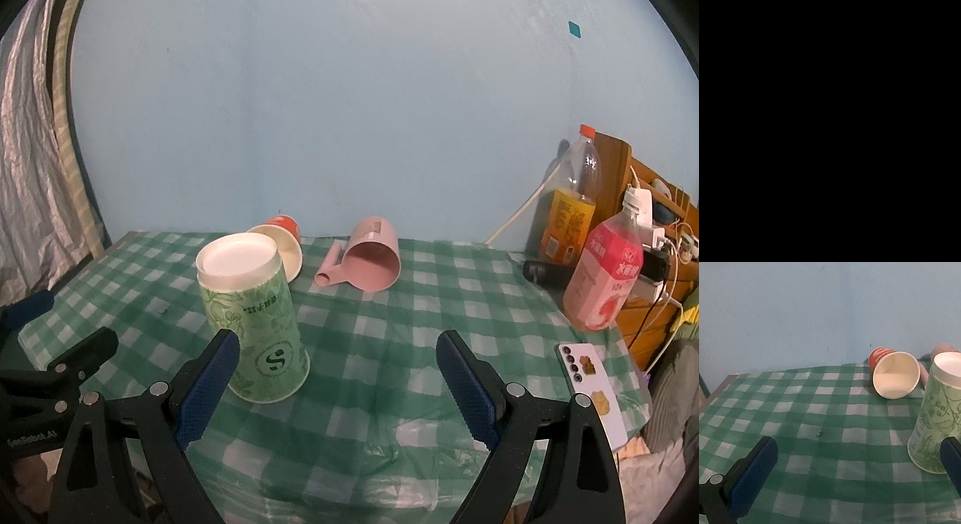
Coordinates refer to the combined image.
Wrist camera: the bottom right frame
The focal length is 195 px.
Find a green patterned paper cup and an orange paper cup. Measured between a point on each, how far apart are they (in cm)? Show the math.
Green patterned paper cup: pixel (948, 407), depth ~ 17.0 cm
Orange paper cup: pixel (893, 373), depth ~ 38.5 cm
Gap across the image ~ 4.3 cm
Depth gap = 38.5 - 17.0 = 21.5 cm
Distance = sqrt(gap across the image**2 + depth gap**2) = sqrt(4.3**2 + 21.5**2) = 21.9 cm
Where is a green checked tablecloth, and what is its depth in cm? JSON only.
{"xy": [827, 452], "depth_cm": 25.2}
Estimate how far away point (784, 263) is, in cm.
34.8
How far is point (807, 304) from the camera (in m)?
0.402
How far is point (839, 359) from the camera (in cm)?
47.3
